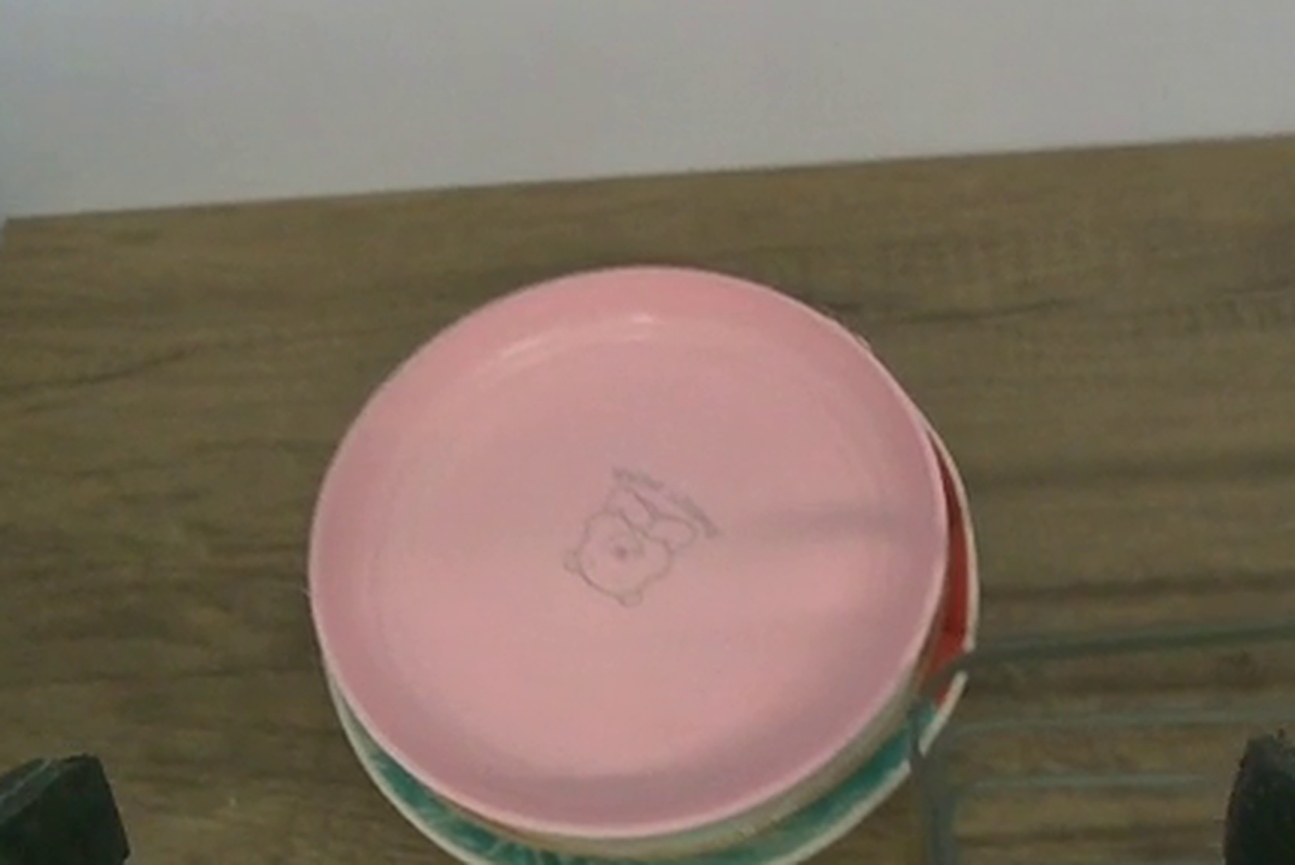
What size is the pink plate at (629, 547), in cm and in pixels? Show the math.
Physical size ≈ 19.7 cm
Edge pixels: (310, 552), (944, 552)
Size in the image = 944 - 310 = 634 px
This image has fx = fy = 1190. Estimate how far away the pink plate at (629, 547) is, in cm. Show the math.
Distance = focal length * physical size / size in the image = 1190 * 19.7 / 634 = 37.0 cm
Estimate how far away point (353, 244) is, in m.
0.525
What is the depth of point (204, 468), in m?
0.463
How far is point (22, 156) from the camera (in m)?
0.530
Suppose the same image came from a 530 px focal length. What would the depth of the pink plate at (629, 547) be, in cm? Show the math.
Distance = focal length * physical size / size in the image = 530 * 19.7 / 634 = 16.5 cm
